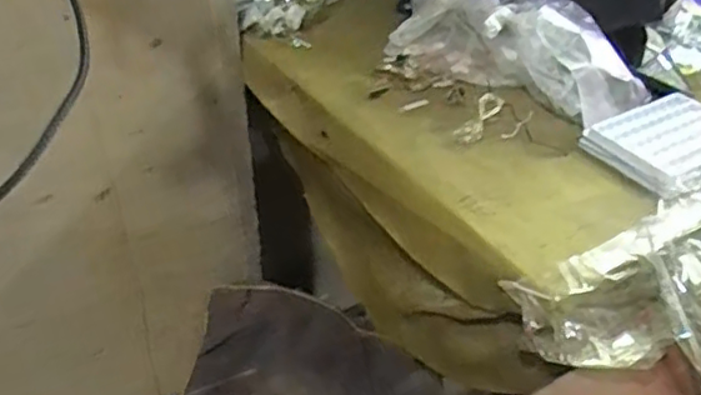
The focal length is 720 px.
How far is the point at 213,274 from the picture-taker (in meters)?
0.947

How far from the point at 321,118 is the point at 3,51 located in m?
0.294

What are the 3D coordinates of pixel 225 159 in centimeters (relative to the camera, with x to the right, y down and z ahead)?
(-14.7, -4.5, 86.6)

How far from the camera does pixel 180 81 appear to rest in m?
0.779

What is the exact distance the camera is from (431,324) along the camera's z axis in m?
0.598

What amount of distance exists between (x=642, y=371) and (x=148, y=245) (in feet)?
1.929

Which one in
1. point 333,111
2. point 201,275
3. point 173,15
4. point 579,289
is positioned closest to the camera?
point 579,289

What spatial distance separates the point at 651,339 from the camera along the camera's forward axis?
1.587 feet

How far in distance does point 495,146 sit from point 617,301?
0.581 ft

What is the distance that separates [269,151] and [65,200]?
387mm

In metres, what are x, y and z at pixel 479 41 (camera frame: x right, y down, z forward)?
(0.133, -0.161, 0.739)

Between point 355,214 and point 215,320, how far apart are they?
0.350 m

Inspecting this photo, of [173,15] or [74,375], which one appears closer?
[173,15]

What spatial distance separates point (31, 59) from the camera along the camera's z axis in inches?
27.00

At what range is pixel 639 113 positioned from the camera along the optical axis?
0.651 metres

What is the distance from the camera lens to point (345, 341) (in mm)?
942

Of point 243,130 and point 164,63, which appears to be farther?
point 243,130

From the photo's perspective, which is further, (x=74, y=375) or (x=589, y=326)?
(x=74, y=375)

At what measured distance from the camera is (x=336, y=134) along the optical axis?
25.78 inches

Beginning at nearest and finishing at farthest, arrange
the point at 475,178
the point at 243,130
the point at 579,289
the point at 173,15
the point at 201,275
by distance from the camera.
the point at 579,289 → the point at 475,178 → the point at 173,15 → the point at 243,130 → the point at 201,275

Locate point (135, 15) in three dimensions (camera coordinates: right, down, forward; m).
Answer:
(-0.213, -0.181, 0.728)

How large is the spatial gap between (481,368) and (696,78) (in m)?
0.410

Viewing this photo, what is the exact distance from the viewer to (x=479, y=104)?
2.103 feet
